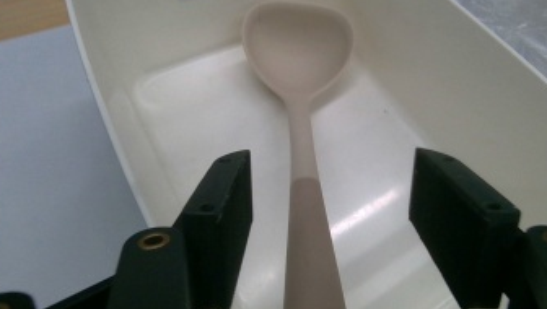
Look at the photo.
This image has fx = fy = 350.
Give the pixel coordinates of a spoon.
<298, 51>
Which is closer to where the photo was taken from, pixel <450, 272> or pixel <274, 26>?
pixel <450, 272>
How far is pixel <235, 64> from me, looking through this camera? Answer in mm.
~298 mm
